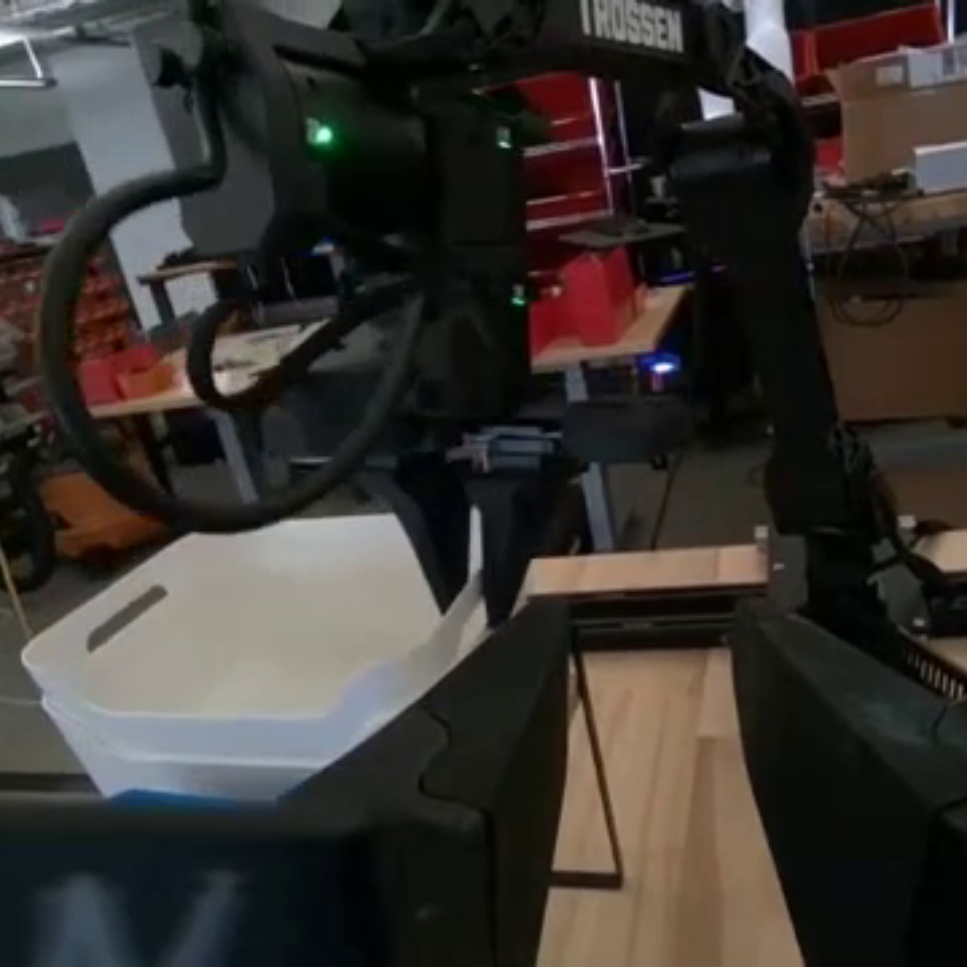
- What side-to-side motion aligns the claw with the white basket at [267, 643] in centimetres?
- 18.8 cm to the left
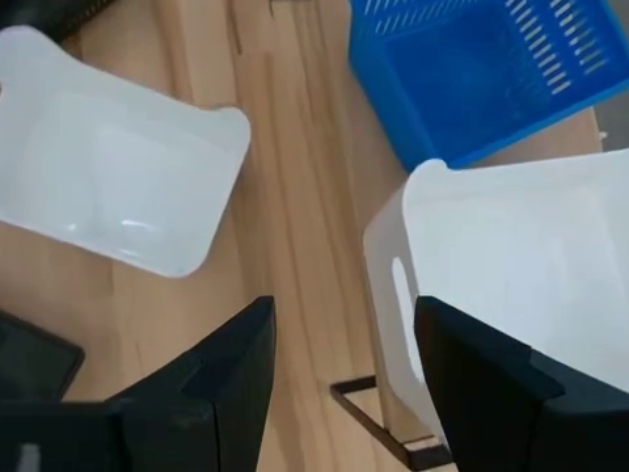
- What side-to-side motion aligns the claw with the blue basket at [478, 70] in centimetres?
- 16.1 cm to the right
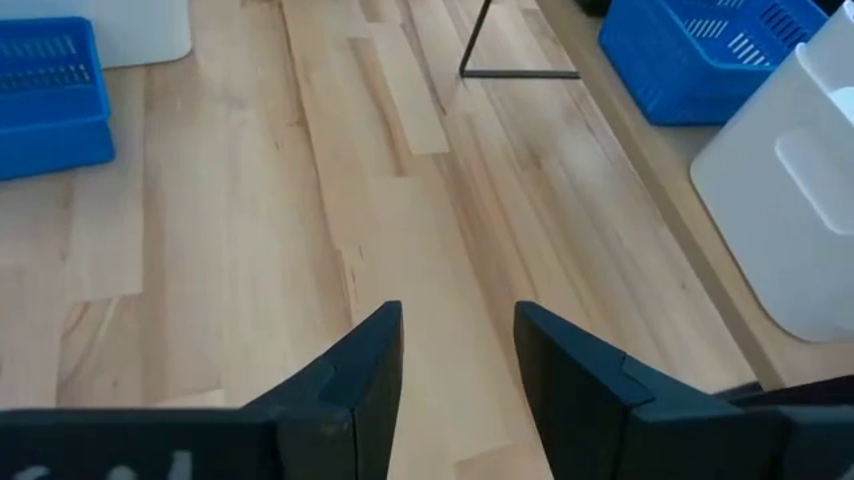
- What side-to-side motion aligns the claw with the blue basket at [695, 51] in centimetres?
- 14.0 cm to the right
